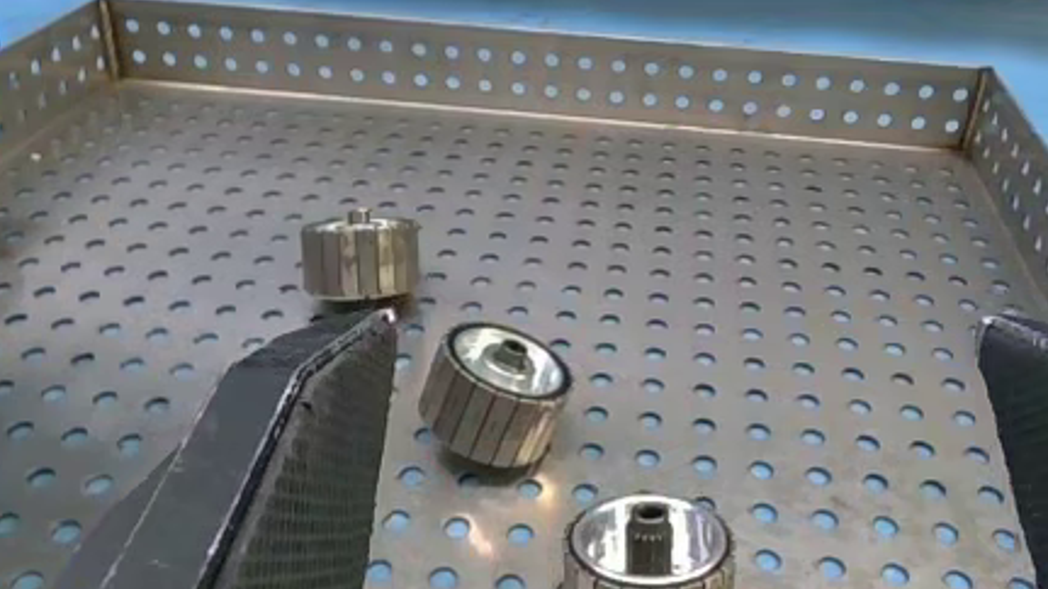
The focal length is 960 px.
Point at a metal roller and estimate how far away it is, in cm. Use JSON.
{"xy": [497, 385], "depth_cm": 23.3}
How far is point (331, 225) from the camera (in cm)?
29.2
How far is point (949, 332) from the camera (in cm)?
30.5
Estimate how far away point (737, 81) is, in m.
0.424
